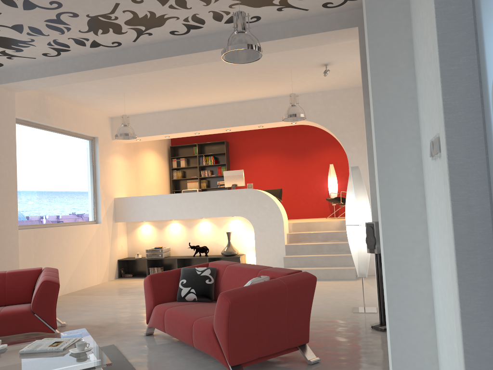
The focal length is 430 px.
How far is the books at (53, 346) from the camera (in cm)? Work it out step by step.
Opposite edges: (19, 353), (80, 338)
Actual size ≈ 50.9 cm
Apparent size = √((80 − 19)² + (353 − 338)²) = 63 px
Depth = focal length × actual size / apparent size = 430 × 50.9 / 63 = 347.4 cm
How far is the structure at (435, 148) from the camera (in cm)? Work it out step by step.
Opposite edges: (435, 134), (435, 158)
Actual size ≈ 8.8 cm
Apparent size = 158 − 134 = 24 px
Depth = focal length × actual size / apparent size = 430 × 8.8 / 24 = 157.7 cm
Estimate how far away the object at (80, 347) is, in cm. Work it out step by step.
Opposite edges: (69, 350), (89, 343)
Actual size ≈ 16.9 cm
Apparent size = √((89 − 69)² + (350 − 343)²) = 21 px
Depth = focal length × actual size / apparent size = 430 × 16.9 / 21 = 346.0 cm
